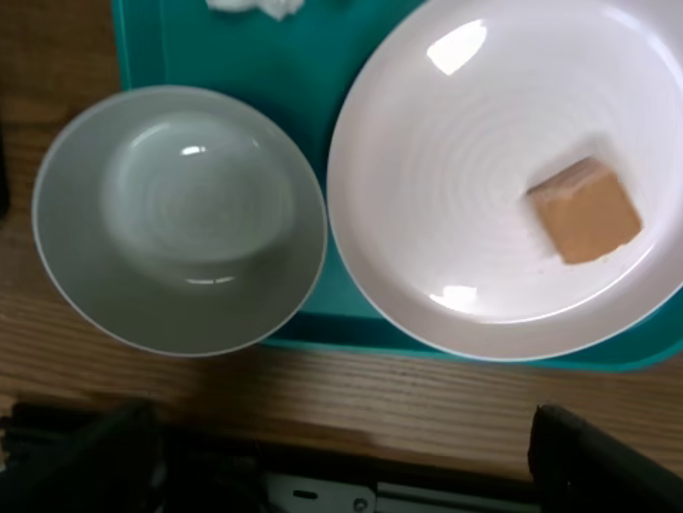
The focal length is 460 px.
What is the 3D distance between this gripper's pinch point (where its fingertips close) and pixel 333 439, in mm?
232

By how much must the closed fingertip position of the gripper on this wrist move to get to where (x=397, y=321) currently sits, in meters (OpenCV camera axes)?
(0.030, 0.000, 0.148)

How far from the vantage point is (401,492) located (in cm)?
30.1

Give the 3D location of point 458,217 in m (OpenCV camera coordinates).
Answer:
(0.060, -0.020, 0.237)

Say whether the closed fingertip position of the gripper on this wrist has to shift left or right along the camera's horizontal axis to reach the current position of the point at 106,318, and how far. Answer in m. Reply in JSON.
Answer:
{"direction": "left", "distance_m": 0.106}

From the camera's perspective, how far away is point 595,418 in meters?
0.286

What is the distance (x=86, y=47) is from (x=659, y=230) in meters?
0.298

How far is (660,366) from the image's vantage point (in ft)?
0.879

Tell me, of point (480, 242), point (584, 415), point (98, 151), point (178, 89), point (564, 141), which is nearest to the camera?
point (178, 89)

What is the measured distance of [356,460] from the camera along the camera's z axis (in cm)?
31.5

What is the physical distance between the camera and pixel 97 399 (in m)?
0.312

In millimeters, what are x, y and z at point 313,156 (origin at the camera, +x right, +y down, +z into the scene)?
(-14, -50, 233)

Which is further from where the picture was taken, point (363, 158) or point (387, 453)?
point (387, 453)

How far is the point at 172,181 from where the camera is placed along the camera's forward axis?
0.228m

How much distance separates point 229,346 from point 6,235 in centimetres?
16.0

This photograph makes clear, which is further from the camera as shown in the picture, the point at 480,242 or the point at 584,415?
the point at 584,415

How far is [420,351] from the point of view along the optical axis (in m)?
0.254

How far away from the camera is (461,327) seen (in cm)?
25.4

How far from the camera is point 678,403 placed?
0.277 metres

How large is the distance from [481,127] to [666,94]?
8.2cm

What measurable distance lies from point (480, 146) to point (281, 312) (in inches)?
4.92

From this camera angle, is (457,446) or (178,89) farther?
(457,446)

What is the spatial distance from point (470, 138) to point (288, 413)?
0.204 metres

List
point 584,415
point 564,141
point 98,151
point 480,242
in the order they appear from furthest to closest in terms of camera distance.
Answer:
point 584,415, point 480,242, point 564,141, point 98,151

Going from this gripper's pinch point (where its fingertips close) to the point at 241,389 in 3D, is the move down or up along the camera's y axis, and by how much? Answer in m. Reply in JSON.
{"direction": "down", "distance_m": 0.052}

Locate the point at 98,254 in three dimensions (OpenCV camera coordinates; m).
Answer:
(-0.113, -0.001, 0.215)

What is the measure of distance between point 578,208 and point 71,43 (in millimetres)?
253
